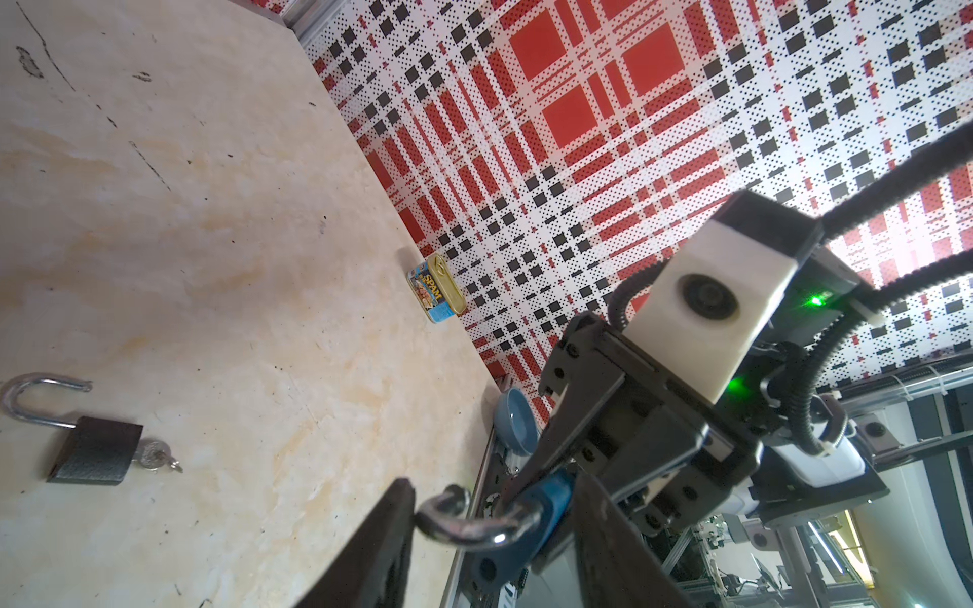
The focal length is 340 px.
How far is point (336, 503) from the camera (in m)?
0.312
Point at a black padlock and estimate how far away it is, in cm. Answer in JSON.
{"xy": [99, 448], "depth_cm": 19.4}
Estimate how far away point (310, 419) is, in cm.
32.2
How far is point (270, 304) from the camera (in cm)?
33.3
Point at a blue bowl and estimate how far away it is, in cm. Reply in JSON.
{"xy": [515, 423], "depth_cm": 62.1}
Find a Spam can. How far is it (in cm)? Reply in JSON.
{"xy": [431, 279], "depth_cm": 54.9}
